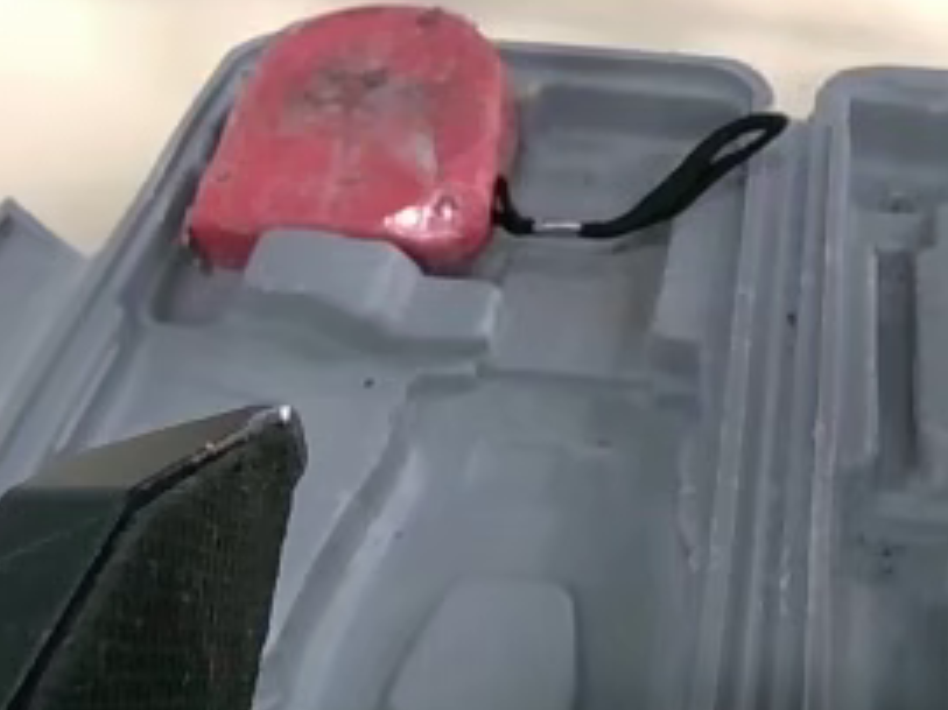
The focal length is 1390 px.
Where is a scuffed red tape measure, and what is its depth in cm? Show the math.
Location: (344, 141)
Edge pixels: (223, 135), (517, 139)
Span in pixels = √((517 − 223)² + (139 − 135)²) = 294 px
Actual span ≈ 5.9 cm
Distance = focal length × actual span ÷ span in pixels = 1390 × 5.9 ÷ 294 = 27.9 cm
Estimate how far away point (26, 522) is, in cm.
7.4
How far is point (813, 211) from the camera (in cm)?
26.8
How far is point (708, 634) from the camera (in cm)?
19.9
